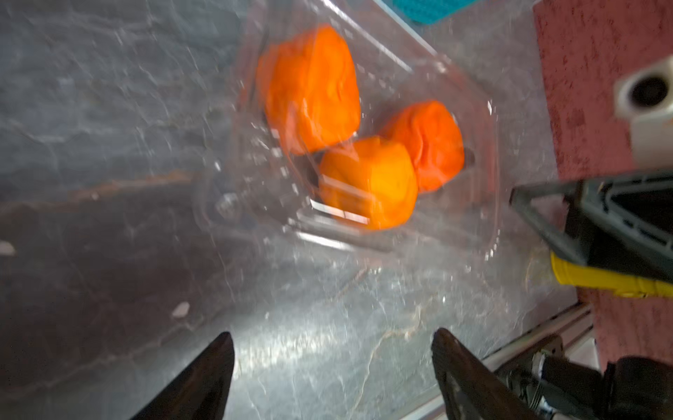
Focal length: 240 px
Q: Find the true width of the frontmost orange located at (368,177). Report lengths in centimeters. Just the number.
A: 7.0
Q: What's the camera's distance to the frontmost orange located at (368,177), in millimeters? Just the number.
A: 158
